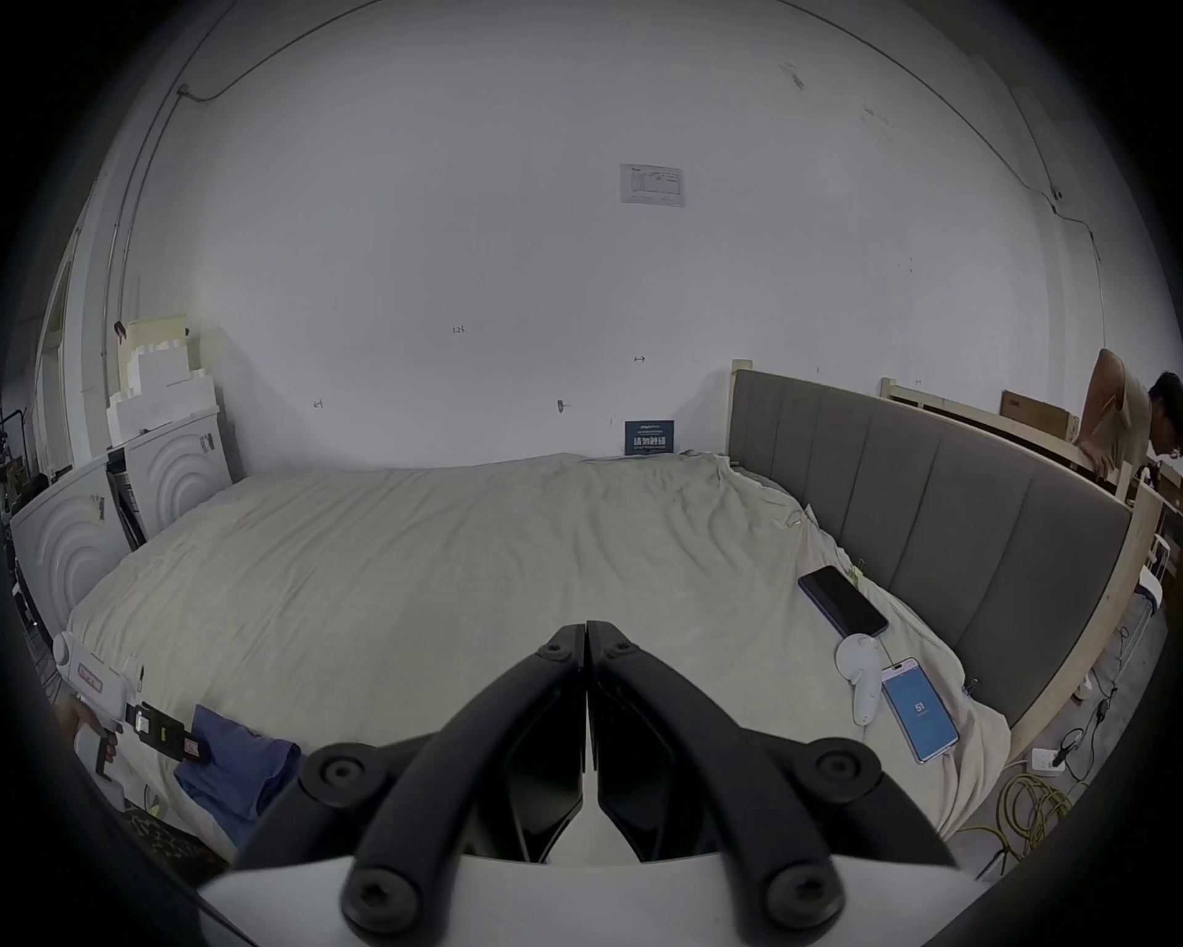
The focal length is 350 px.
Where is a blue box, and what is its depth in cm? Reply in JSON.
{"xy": [642, 435], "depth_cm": 123.2}
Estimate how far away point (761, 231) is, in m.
0.99
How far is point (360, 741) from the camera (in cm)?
26.2
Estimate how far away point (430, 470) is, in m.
1.10
